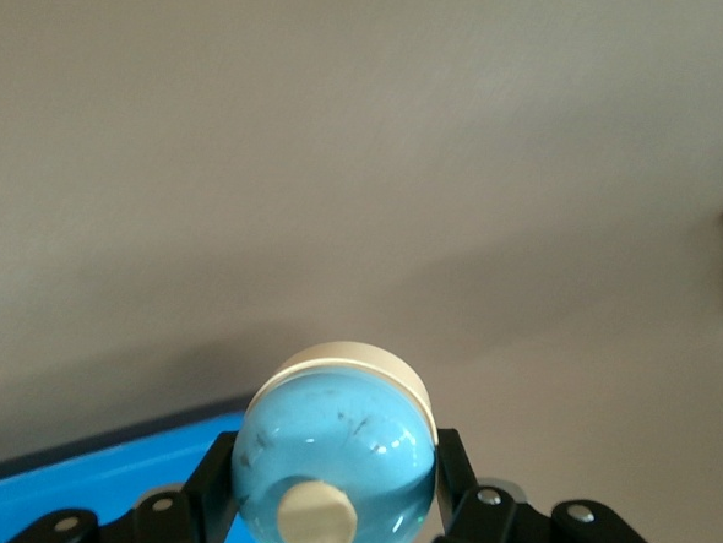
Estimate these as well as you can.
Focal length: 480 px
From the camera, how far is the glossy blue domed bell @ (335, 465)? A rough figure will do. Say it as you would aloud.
Twelve centimetres
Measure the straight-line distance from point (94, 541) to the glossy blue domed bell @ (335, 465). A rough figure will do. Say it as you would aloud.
Five centimetres
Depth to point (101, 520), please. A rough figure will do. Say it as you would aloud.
Twenty-eight centimetres
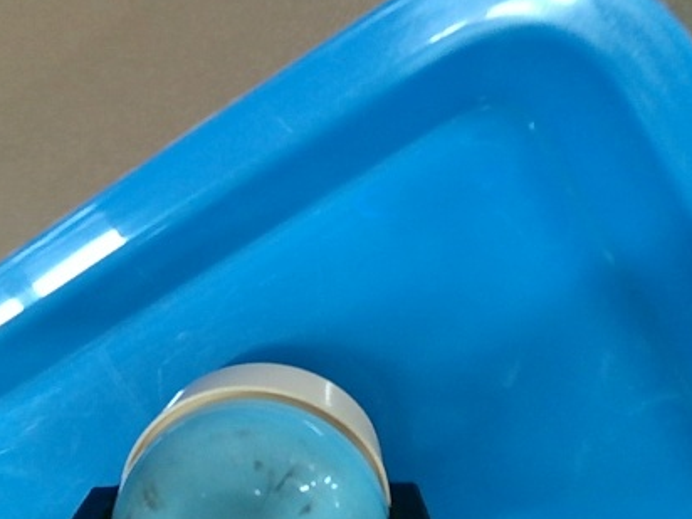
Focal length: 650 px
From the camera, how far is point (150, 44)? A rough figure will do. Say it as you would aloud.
Sixteen centimetres
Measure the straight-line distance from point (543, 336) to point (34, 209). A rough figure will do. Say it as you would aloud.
Thirteen centimetres
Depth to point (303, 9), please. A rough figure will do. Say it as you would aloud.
Fifteen centimetres
